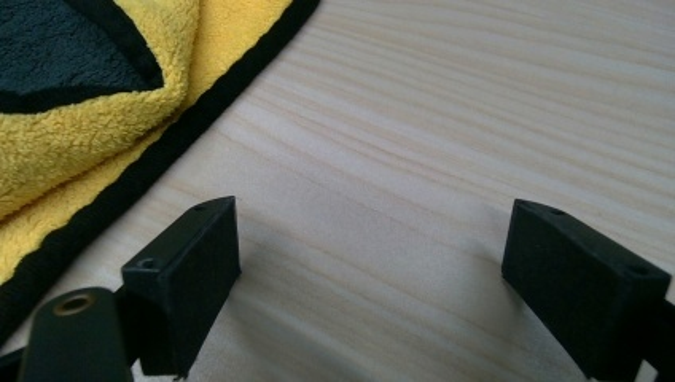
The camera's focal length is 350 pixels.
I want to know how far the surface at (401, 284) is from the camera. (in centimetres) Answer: 10.1 cm.
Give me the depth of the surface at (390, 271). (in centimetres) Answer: 10.3 cm.
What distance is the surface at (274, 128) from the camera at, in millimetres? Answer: 129 mm.
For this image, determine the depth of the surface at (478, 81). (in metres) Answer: 0.141 m.
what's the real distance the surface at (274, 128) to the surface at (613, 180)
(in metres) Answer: 0.120 m.
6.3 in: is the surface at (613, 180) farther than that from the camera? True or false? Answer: False.
